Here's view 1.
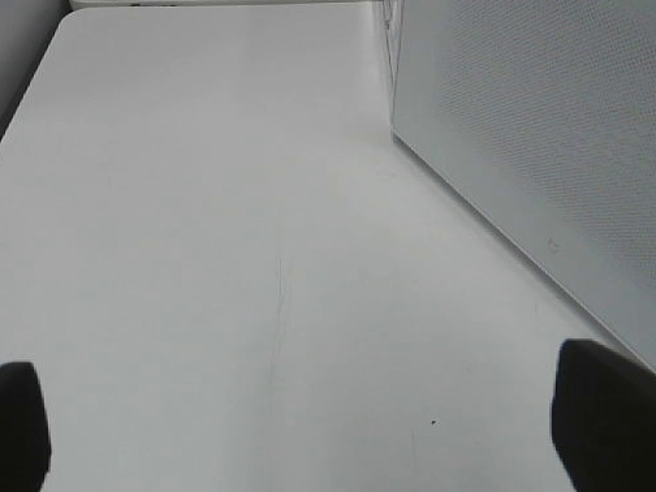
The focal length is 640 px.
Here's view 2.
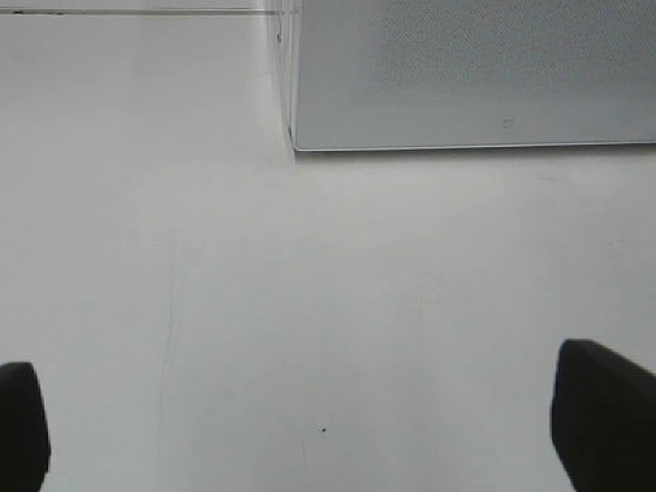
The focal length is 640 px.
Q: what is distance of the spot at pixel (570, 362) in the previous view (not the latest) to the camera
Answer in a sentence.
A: The depth is 0.116 m.
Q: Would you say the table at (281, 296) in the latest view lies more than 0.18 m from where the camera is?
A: Yes.
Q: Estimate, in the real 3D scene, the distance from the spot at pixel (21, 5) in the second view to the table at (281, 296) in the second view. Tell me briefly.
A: approx 0.462 m
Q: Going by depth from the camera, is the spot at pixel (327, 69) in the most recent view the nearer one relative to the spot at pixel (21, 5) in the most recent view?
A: Yes.
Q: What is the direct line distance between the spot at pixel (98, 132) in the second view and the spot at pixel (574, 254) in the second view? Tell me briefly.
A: 0.395 m or so.
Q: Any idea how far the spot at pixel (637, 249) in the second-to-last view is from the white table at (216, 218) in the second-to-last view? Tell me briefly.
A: Just about 0.288 m.
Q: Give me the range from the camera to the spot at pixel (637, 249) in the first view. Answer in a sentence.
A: Its depth is about 0.366 m.
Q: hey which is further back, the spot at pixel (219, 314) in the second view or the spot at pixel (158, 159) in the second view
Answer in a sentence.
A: I'd go with the spot at pixel (158, 159) in the second view.
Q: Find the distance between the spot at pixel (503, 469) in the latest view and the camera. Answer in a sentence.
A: I'd estimate 0.372 m.
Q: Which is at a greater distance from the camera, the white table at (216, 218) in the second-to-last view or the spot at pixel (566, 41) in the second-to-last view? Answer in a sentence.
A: The white table at (216, 218) in the second-to-last view is the farther one.
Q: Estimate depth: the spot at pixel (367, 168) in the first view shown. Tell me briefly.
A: Around 0.528 m.
